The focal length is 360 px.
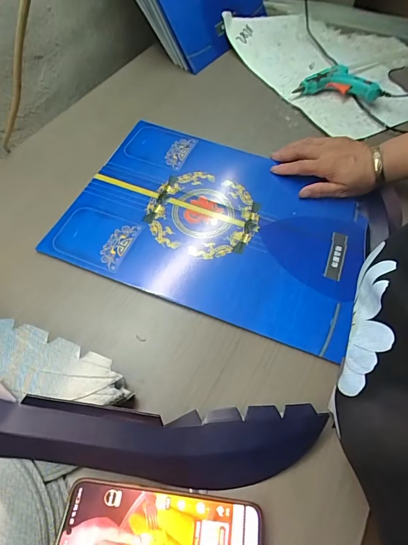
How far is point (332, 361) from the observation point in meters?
0.387

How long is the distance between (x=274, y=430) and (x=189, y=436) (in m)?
0.078

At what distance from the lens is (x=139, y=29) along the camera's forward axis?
736 millimetres

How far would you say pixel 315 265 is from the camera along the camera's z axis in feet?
1.493

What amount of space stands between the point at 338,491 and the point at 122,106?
0.643 meters

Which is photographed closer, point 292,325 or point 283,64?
point 292,325

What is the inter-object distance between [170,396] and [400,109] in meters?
0.643

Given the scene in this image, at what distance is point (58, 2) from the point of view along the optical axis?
0.639 meters

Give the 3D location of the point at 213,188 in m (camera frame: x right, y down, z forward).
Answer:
(0.013, -0.120, 0.520)

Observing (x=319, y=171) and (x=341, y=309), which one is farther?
(x=319, y=171)

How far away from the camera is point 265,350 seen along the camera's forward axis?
391 millimetres

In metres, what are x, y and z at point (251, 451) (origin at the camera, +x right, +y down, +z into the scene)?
(0.043, 0.162, 0.327)

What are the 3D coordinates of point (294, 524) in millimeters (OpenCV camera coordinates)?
(78, 216, 311)

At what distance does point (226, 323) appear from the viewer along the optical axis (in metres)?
0.405

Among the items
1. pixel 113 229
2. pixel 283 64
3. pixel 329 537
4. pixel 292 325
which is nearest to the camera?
pixel 329 537

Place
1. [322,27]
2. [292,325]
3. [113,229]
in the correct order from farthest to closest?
[322,27]
[113,229]
[292,325]

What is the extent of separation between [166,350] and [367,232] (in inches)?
11.99

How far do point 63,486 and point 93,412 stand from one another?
0.068 meters

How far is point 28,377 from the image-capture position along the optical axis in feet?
1.090

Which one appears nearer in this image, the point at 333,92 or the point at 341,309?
the point at 341,309

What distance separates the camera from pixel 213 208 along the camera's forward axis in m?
0.497

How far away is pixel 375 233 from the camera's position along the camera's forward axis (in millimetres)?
477

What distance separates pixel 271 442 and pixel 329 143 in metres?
0.397
